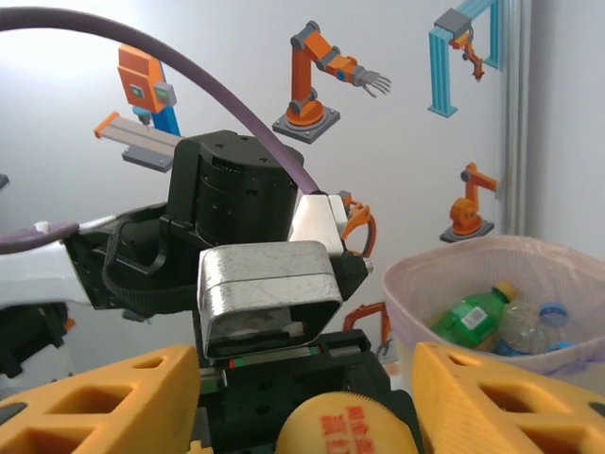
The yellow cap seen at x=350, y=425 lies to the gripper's right.
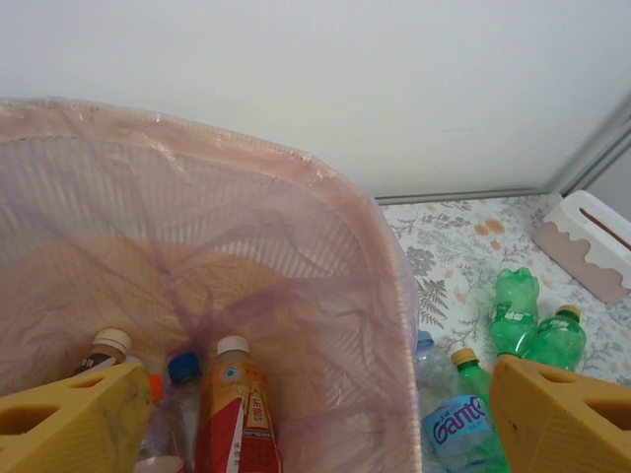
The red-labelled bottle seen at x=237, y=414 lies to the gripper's left.
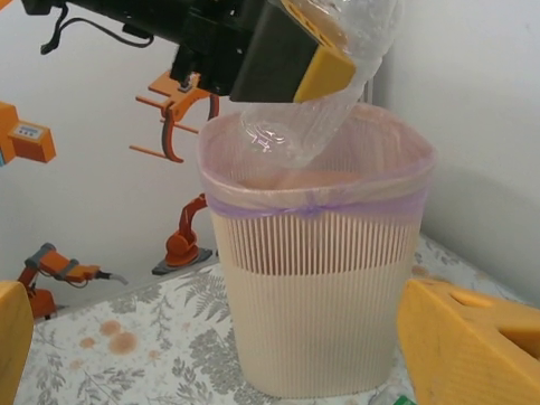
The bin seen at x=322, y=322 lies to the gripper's right.
